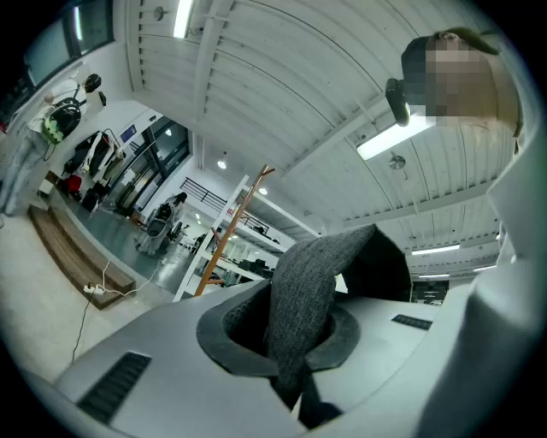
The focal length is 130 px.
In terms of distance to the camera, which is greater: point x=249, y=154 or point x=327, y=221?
point x=327, y=221

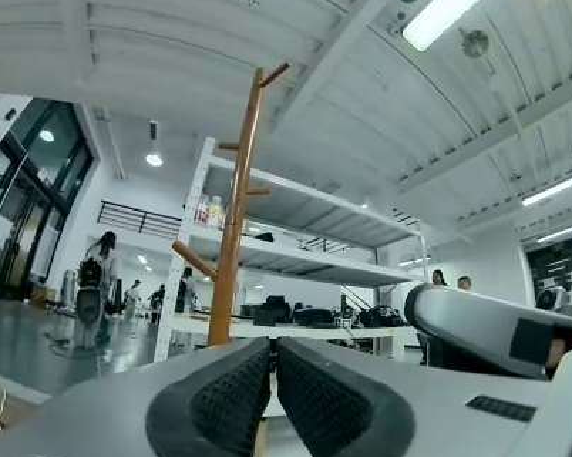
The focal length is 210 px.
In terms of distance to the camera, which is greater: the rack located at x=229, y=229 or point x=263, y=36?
point x=263, y=36

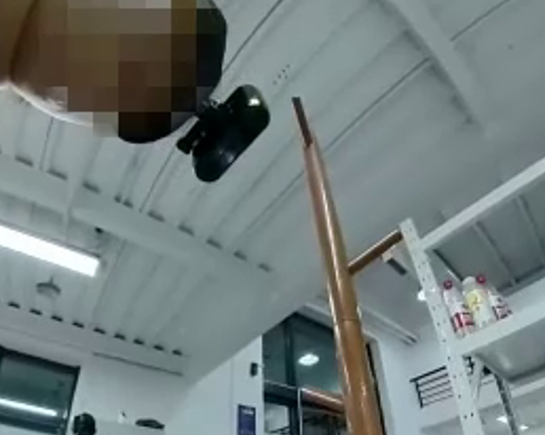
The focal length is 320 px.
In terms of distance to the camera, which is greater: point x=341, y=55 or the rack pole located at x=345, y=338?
point x=341, y=55

